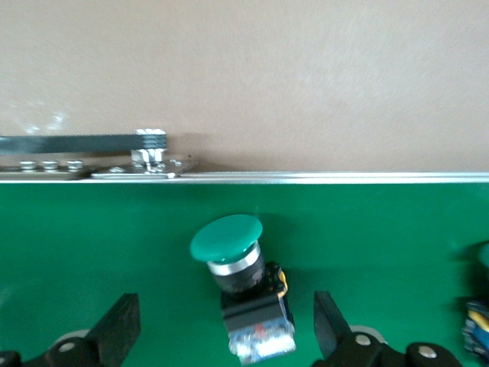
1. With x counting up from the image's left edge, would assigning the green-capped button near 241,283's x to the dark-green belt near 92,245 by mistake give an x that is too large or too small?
Too large.
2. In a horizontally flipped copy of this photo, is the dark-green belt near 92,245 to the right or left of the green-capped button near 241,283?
Right.
